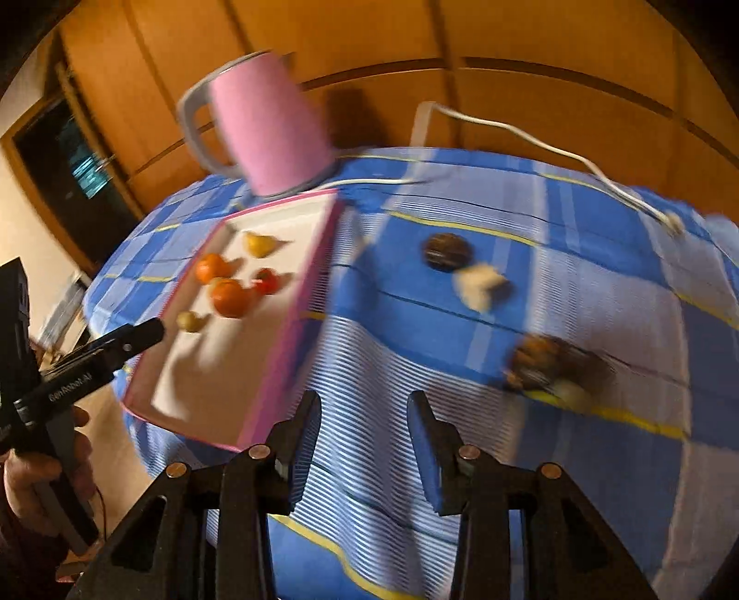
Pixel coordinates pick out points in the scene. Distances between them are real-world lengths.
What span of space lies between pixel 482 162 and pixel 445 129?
0.10 meters

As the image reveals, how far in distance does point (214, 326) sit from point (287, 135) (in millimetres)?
277

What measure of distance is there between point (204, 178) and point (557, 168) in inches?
35.89

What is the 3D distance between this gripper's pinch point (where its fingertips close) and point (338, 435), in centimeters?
4.3

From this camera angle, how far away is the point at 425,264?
25.1 cm

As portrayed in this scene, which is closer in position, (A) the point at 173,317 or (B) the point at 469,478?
(B) the point at 469,478

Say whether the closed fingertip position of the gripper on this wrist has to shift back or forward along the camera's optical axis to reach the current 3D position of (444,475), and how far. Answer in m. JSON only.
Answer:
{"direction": "back", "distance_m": 0.058}

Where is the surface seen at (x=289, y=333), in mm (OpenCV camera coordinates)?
(-57, 9, 212)

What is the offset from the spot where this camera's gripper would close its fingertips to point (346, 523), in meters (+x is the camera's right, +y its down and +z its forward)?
(-0.011, 0.079, 0.004)

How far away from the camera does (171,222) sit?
0.56 m

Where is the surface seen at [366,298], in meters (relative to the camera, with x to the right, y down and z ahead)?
(0.002, -0.020, 0.229)

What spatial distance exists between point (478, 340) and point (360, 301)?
0.10 m

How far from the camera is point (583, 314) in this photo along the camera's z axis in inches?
7.30

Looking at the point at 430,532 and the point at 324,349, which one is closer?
the point at 430,532

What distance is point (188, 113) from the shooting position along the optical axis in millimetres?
271

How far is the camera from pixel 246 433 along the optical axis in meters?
0.16

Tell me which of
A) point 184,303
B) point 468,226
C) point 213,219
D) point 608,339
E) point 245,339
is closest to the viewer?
point 608,339

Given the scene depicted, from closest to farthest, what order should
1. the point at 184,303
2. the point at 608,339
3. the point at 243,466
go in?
the point at 243,466
the point at 608,339
the point at 184,303

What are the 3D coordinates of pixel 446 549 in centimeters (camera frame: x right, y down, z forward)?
(4.7, 12.8, 11.7)

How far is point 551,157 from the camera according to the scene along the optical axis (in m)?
0.32

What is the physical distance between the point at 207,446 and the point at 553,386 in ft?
0.84

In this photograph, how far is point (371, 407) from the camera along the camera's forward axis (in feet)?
0.55

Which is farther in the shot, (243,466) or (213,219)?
(213,219)

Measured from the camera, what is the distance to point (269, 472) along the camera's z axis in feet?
0.23

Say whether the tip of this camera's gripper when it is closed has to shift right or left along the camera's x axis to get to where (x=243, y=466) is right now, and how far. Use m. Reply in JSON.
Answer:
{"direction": "left", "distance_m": 0.035}

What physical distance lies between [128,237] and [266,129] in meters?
0.77

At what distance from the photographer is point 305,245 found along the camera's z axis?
0.31 m
